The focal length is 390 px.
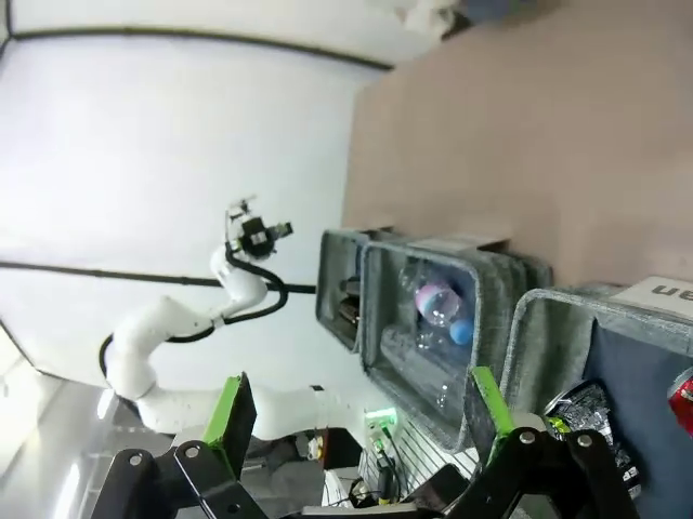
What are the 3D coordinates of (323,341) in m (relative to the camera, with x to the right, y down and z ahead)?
(-0.107, 0.329, 1.729)

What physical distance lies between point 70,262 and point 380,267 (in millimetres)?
1306

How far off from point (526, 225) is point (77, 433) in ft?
14.064

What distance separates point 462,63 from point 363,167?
0.430 metres

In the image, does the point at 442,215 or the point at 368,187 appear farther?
the point at 368,187

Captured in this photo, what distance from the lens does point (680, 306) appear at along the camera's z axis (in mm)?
194

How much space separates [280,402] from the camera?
2.947 feet

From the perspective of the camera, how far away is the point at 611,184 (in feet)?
1.030

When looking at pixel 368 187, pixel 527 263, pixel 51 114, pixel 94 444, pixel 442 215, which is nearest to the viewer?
pixel 527 263

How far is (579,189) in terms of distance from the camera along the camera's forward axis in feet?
1.157

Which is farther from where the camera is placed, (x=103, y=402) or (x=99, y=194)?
(x=103, y=402)

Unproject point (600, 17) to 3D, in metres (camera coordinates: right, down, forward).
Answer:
(0.271, -0.268, 0.295)

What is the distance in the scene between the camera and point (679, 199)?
0.241m

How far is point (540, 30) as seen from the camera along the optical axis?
0.384 meters

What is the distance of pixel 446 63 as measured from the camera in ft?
1.962

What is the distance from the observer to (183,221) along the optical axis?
4.513 feet

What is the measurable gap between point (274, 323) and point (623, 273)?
1.470 m

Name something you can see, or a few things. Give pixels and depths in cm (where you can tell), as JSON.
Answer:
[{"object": "red can", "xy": [682, 395]}, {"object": "black-silver can", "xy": [579, 406], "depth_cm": 29.2}]
